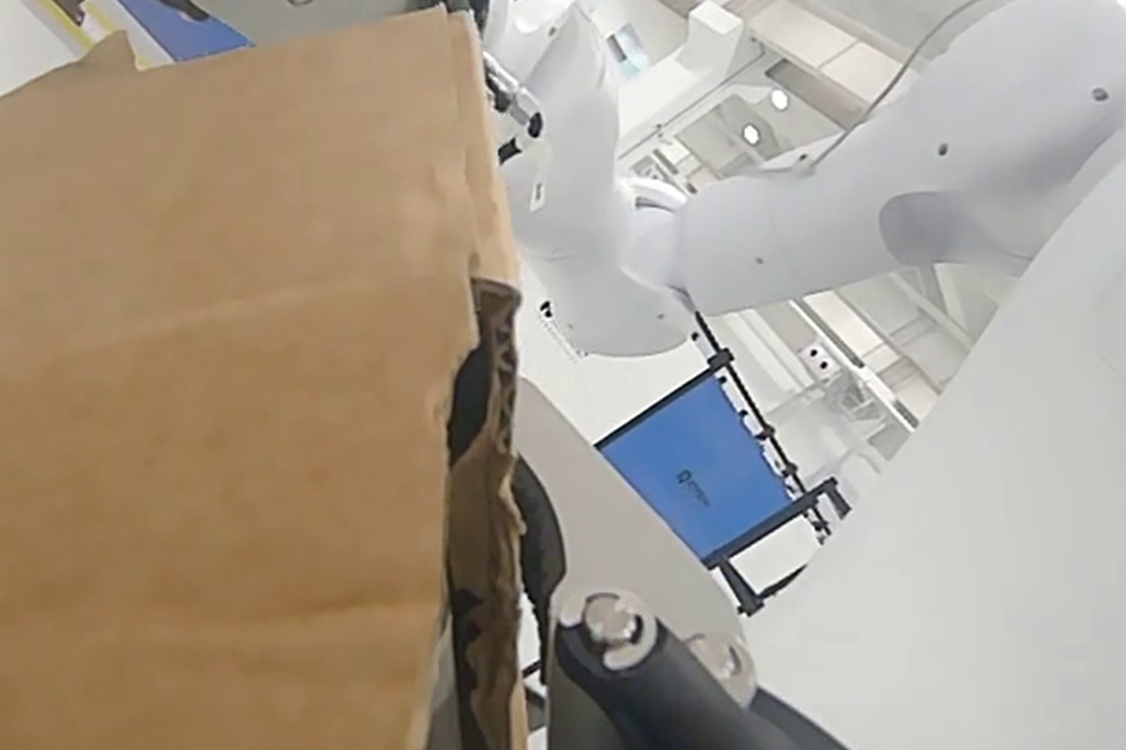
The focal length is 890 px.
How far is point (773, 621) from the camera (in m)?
0.384
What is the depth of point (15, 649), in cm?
5.6
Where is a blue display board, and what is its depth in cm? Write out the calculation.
Position in the image: (684, 456)
Edge pixels: (655, 408), (742, 540)
Apparent span = sqrt((742 - 655)^2 + (540 - 408)^2) = 158 px
Actual span: about 72.3 cm
Distance = focal length * actual span / apparent span = 890 * 72.3 / 158 = 407.3 cm
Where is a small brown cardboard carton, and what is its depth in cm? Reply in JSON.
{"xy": [125, 571], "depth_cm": 5.9}
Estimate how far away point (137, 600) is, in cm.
5.8
